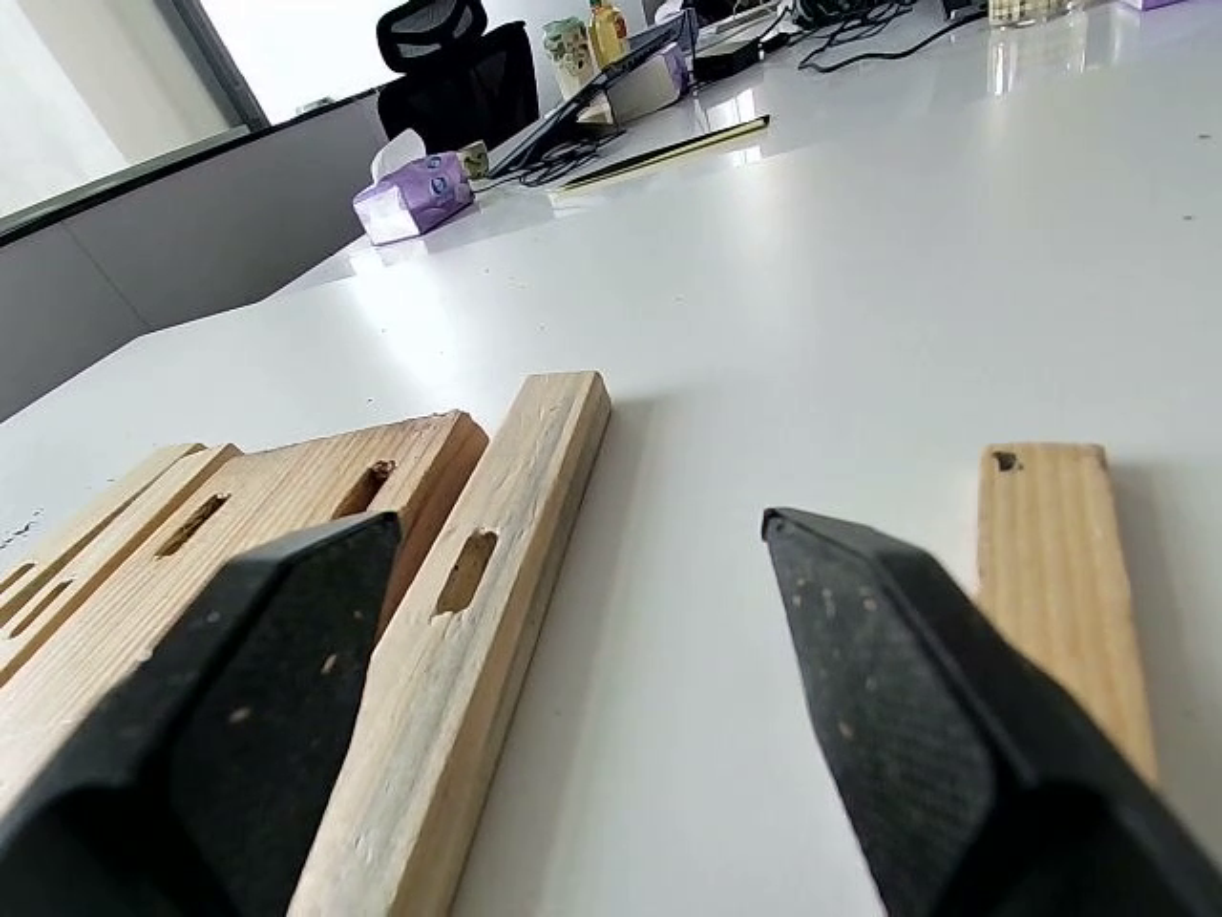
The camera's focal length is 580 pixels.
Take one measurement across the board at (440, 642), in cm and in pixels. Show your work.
Actual span ≈ 3.7 cm
Edges: (391, 626), (523, 669)
Apparent span = sqrt((523 - 391)^2 + (669 - 626)^2) = 139 px
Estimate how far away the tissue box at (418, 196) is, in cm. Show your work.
Actual span ≈ 13.9 cm
Edges: (365, 226), (462, 172)
Apparent span = sqrt((462 - 365)^2 + (226 - 172)^2) = 111 px
Depth = focal length * actual span / apparent span = 580 * 13.9 / 111 = 72.6 cm
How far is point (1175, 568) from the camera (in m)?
0.120
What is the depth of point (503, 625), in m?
0.147
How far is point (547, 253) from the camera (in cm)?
45.4
